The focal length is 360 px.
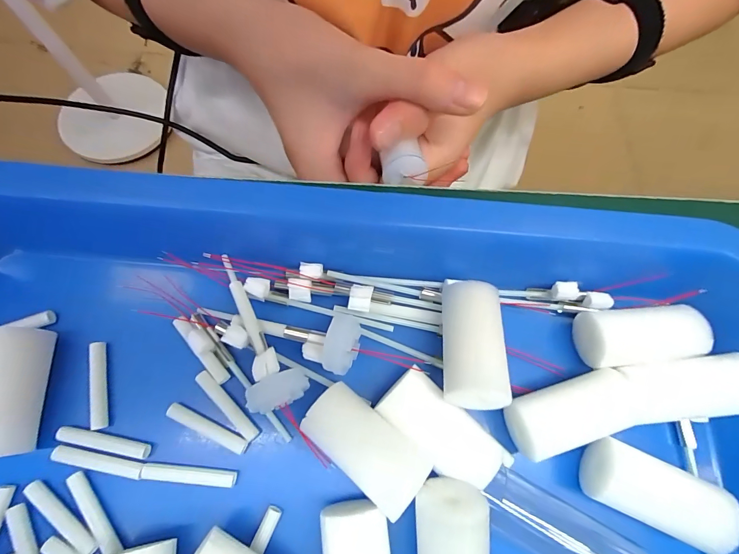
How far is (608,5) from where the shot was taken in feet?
0.75

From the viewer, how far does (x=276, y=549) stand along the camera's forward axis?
11.7 cm

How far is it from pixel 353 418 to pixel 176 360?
0.07 meters

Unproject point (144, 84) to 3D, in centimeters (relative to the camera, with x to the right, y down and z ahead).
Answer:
(-70.1, -60.0, 113.5)

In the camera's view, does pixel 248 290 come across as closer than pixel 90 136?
Yes

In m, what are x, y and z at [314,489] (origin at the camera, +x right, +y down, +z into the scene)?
(-0.019, 0.072, 0.123)

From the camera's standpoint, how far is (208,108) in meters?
0.29

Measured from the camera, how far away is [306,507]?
0.398ft

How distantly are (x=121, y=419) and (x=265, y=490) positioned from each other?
0.187 feet

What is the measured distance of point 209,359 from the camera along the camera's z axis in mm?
134

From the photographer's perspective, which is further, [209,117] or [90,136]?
[90,136]

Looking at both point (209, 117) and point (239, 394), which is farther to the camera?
point (209, 117)

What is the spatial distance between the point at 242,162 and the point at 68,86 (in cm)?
166.2

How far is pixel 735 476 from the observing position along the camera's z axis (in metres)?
0.13

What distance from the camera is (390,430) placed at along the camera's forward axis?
116 millimetres

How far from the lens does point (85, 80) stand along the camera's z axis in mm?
918

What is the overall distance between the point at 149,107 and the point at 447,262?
134.2 centimetres

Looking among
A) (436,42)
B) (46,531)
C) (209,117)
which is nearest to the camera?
(46,531)

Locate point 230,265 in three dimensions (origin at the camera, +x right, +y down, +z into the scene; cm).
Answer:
(-5.4, -0.5, 14.2)

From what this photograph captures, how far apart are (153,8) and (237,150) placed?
11.1cm

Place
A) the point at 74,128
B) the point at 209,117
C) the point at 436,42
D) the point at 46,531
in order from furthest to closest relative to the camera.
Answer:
the point at 74,128, the point at 209,117, the point at 436,42, the point at 46,531

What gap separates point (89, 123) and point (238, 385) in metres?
1.25

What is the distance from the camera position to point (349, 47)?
0.15 metres
